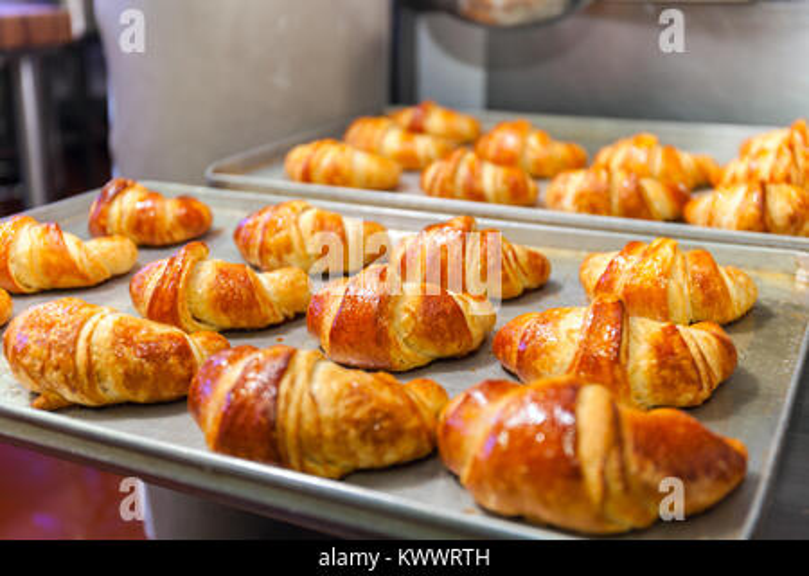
> What's farther from the viewpoint: the point at (405,321) or the golden brown croissant at pixel (583,456)?
The farther one is the point at (405,321).
> What depth would a depth sensor at the camera report for the point at (640,458)?
The camera is 54.6 cm from the point at (640,458).
> Give the depth of the point at (69,373) relative to the camera.
Close to 61.4 cm.
> Estimate the distance from the camera to the point at (189,276).
I'd estimate 68.8 cm.
> I'm wondering how far the golden brown croissant at pixel (583,456) is from the point at (69,373).
They're about 24.8 cm apart.
> If I drew a straight line from the point at (640,458) to the point at (405,321), how long would it be?
They're about 15.3 cm apart.
